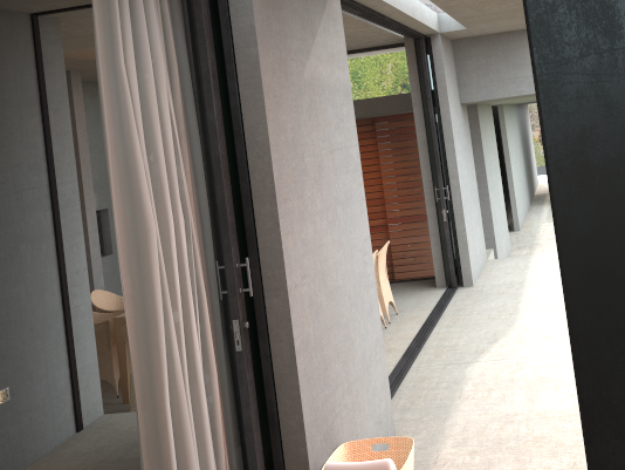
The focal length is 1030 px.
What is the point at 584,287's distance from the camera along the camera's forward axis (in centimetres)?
100

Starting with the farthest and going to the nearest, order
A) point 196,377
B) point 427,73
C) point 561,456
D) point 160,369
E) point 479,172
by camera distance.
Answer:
point 479,172 > point 427,73 > point 561,456 > point 196,377 > point 160,369

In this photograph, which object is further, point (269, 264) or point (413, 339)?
point (413, 339)

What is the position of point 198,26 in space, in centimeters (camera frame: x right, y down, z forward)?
(-57, -102, 507)

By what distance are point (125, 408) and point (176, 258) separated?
16.0 ft

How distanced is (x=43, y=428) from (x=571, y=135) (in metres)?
6.68

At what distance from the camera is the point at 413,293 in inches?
524

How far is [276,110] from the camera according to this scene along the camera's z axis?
5411 mm

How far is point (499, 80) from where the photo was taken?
565 inches

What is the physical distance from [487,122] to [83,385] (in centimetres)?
1247

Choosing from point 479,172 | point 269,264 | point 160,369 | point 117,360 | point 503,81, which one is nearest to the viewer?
point 160,369

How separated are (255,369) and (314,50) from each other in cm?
204

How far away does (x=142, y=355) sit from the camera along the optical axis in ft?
15.4

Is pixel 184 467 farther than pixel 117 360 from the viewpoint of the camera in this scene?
No

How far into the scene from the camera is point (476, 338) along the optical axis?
10.3 metres

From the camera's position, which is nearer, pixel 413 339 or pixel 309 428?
pixel 309 428

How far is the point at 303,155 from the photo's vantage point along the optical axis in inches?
230

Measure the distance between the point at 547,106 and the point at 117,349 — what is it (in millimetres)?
8874

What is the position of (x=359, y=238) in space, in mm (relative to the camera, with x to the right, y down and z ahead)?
(322, 20, 7067)

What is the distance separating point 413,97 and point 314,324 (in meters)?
7.95

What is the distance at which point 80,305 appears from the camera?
7.82 metres

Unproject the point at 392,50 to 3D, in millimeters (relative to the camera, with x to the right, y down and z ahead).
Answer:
(1188, -2721, 15205)

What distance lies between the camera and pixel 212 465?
16.6 feet
